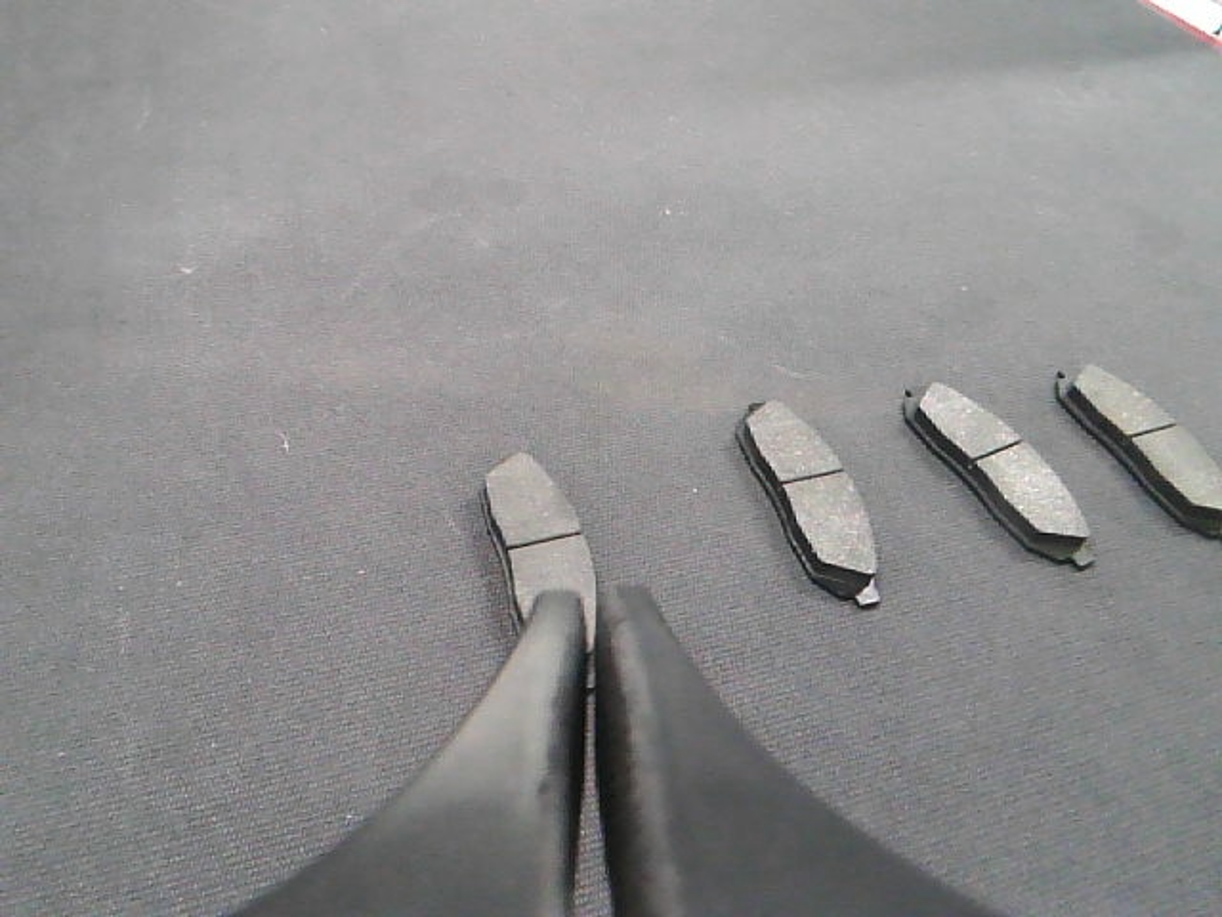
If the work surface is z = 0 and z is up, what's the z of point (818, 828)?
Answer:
Approximately 251 mm
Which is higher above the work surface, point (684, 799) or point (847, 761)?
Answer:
Point (684, 799)
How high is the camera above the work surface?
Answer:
Approximately 321 mm
